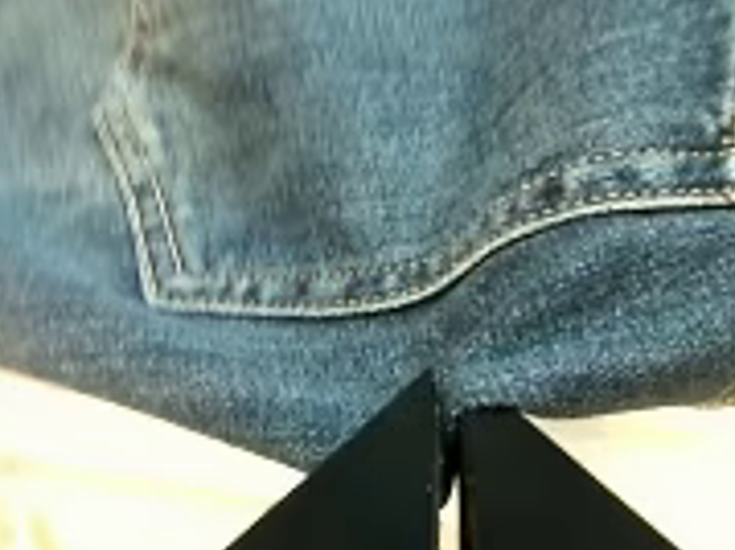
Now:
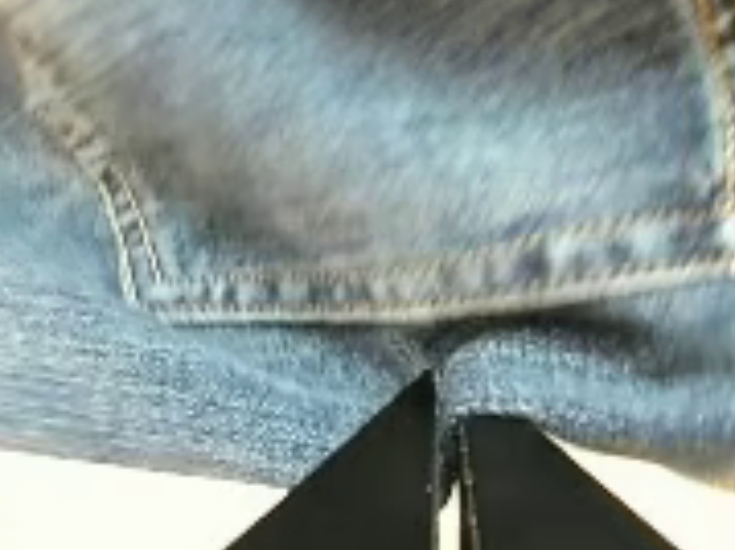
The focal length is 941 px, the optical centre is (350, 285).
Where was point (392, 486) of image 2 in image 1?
on the gripper
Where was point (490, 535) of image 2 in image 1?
on the gripper
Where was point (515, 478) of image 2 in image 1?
on the gripper
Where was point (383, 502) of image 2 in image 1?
on the gripper
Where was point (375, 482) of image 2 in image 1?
on the gripper
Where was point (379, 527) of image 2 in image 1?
on the gripper
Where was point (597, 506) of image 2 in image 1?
on the gripper
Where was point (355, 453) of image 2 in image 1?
on the gripper
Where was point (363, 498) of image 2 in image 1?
on the gripper
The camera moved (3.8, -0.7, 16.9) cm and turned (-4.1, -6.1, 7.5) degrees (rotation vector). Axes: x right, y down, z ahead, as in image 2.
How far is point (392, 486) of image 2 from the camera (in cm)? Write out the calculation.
Same point in image 1: it moves with the camera, so can't triangulate
Depth ≈ 11.7 cm
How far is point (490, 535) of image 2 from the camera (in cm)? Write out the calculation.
Same point in image 1: it moves with the camera, so can't triangulate
Depth ≈ 11.1 cm
